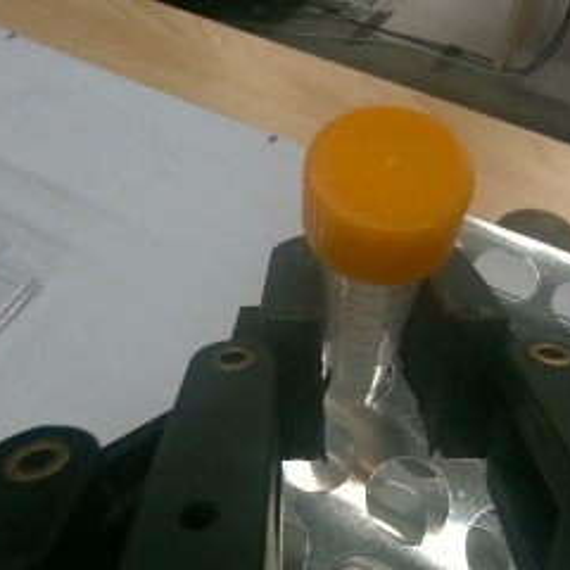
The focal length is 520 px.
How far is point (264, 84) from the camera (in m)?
0.344
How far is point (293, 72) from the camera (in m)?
0.351
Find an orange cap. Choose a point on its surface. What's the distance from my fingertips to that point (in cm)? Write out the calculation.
Where the fingertips would meet: pixel (365, 315), depth ≈ 11.2 cm
Orange cap: pixel (385, 160), depth ≈ 5.7 cm
Ahead = object depth - fingertip depth = 5.7 - 11.2 = -5.5 cm
Right of the fingertips ≈ -0.2 cm
Down from the fingertips ≈ -2.0 cm
Total distance = sqrt(ahead^2 + right^2 + down^2) = sqrt((-5.5)^2 + (-0.2)^2 + (-2.0)^2) = 5.9 cm
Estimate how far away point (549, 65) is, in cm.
147.1
